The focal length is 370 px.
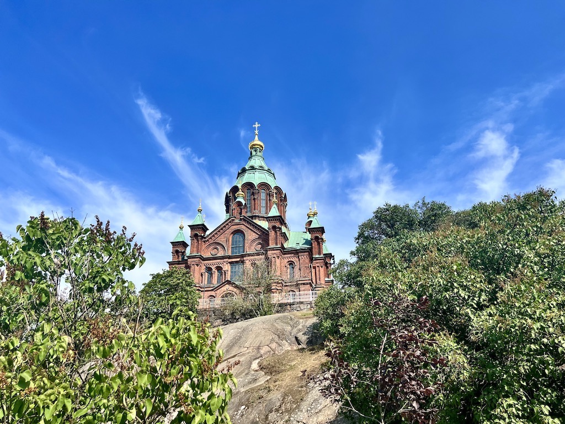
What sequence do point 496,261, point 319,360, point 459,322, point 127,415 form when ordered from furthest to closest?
point 319,360 → point 496,261 → point 459,322 → point 127,415

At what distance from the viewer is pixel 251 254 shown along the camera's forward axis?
4203cm

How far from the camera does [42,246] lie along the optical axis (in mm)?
7340

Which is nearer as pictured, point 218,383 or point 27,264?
point 218,383

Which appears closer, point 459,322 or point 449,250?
point 459,322

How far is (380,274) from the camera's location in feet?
46.8

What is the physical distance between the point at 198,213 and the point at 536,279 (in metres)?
39.5

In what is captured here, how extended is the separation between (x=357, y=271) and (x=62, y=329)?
2539cm

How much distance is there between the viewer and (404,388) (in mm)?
6809

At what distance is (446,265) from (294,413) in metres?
7.88

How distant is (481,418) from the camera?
7.27 metres

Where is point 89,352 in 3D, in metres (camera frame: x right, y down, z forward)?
(-2.41, 1.75, 4.66)

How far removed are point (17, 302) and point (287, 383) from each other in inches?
489

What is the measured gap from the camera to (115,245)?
8.01 meters

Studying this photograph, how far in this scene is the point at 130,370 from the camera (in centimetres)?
454

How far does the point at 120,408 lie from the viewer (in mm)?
3994

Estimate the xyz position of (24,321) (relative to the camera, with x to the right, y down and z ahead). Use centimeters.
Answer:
(-519, 219, 750)

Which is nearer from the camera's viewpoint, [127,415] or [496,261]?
[127,415]

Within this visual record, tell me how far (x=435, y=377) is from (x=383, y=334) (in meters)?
1.40

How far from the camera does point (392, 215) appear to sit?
138 ft

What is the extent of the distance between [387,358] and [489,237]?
9.22m

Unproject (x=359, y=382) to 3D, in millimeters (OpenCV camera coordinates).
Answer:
(1726, 3830, 8359)

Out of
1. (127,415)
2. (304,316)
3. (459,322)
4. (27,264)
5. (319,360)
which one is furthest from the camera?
(304,316)
